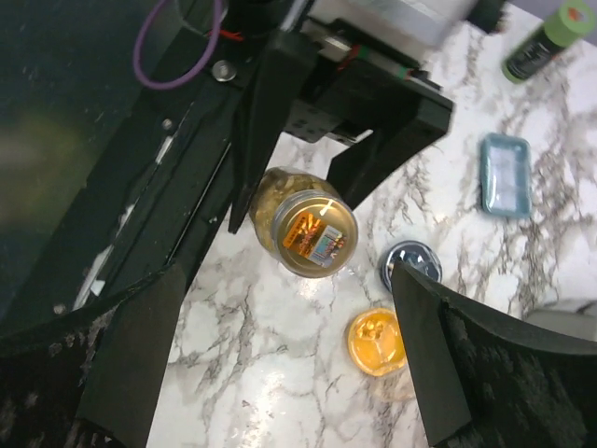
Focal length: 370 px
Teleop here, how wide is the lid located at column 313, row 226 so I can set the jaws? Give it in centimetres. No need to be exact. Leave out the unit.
4
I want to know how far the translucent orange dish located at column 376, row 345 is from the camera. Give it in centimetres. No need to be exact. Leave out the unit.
42
